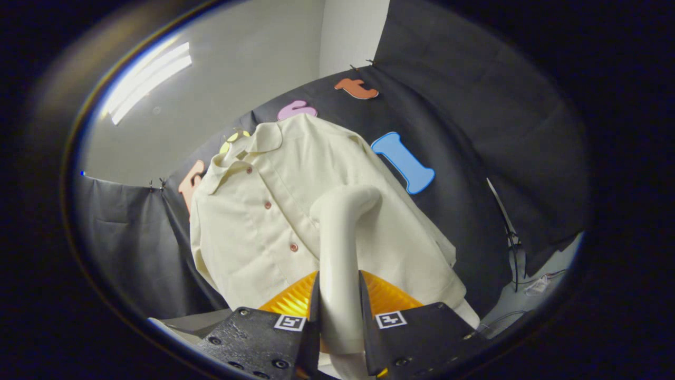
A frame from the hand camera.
Of the spot at pixel x=239, y=105 and the spot at pixel x=218, y=221, the one sitting further away is the spot at pixel x=239, y=105.
Out of the spot at pixel x=316, y=176 and the spot at pixel x=463, y=119, closest to the camera is the spot at pixel x=316, y=176.
Given the spot at pixel x=370, y=212 and the spot at pixel x=416, y=313, the farther one from the lens is the spot at pixel x=370, y=212.
The distance from the camera to the spot at pixel x=265, y=181 is 308 millimeters.
The vector from the spot at pixel x=463, y=119 to the spot at pixel x=316, y=176 has a length of 818 millimeters.
